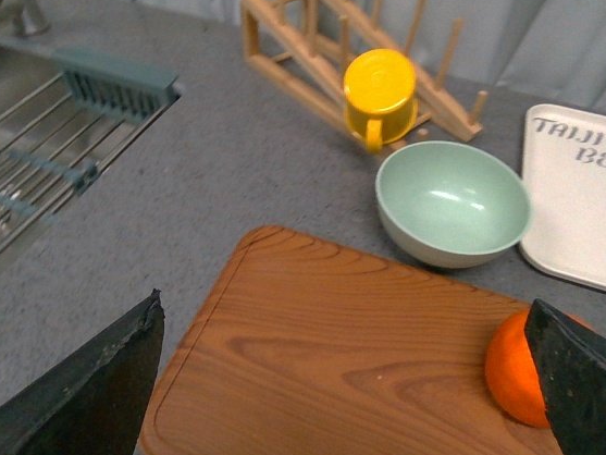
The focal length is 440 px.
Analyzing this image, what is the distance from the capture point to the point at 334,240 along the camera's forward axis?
0.424 meters

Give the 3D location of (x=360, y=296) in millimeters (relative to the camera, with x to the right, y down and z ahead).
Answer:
(49, 59, 369)

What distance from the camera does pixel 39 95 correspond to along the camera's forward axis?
0.629 m

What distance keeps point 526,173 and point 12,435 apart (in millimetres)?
531

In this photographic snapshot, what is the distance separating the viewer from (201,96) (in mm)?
578

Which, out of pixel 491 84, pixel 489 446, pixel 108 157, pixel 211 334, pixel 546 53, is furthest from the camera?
pixel 491 84

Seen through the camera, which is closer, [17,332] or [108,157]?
[17,332]

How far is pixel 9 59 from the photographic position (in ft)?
2.181

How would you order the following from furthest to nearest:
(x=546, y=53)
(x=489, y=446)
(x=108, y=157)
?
(x=546, y=53)
(x=108, y=157)
(x=489, y=446)

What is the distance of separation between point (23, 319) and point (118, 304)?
78 millimetres

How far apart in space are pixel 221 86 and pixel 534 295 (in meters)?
0.457

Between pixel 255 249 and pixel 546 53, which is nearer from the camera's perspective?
pixel 255 249

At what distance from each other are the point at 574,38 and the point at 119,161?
1.872 ft

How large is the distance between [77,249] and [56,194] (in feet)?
0.347

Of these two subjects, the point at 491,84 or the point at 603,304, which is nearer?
the point at 603,304

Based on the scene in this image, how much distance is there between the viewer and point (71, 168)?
527 mm

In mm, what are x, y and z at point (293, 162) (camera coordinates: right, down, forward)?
(-11, -73, 494)

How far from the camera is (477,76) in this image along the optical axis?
2.020ft

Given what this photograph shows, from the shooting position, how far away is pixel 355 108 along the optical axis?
0.421 meters

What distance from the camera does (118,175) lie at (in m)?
0.474

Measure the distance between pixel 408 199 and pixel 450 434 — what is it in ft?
0.716

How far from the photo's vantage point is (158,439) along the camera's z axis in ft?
0.954

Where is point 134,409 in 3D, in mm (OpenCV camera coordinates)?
(-34, 36, 85)
